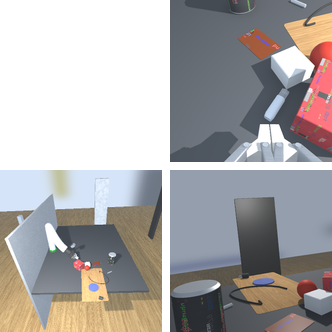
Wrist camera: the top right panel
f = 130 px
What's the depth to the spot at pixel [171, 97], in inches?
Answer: 9.4 in.
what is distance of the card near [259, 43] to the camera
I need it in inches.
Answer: 11.2 in.
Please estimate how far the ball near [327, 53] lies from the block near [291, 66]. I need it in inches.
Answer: 2.1 in.
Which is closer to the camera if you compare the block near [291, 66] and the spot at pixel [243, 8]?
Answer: The block near [291, 66].
